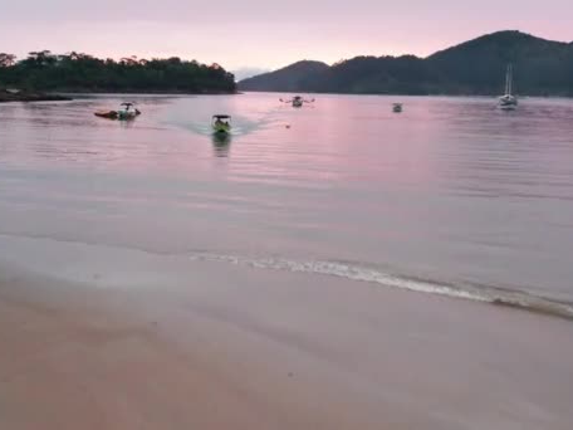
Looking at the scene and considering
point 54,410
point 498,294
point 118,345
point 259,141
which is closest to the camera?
point 54,410

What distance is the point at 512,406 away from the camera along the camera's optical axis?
8.12 meters

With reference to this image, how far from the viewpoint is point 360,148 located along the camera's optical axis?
49.7m

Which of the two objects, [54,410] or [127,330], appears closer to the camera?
[54,410]

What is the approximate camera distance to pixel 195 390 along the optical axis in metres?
8.05

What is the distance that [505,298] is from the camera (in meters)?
12.8

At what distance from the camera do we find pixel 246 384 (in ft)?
27.3

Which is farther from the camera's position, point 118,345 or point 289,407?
point 118,345

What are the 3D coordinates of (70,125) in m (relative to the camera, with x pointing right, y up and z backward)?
(-23.80, 9.93, -67.99)

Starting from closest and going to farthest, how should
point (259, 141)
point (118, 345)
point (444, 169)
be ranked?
1. point (118, 345)
2. point (444, 169)
3. point (259, 141)

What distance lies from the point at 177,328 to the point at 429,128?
70.5 meters

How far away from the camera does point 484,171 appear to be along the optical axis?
35.2 meters

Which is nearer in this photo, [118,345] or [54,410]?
[54,410]

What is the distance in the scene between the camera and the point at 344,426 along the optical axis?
7.39m

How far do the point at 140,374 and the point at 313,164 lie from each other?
3017cm

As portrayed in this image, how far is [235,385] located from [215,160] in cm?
3053

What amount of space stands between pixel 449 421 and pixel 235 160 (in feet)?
105

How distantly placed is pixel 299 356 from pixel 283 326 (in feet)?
4.39

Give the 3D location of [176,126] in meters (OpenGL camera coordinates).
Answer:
(-12.77, 10.29, -71.83)

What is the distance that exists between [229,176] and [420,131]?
1802 inches

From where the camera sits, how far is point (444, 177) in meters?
32.3

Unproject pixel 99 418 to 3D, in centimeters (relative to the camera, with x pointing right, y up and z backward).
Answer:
(-217, -236, -718)

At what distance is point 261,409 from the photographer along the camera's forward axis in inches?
302
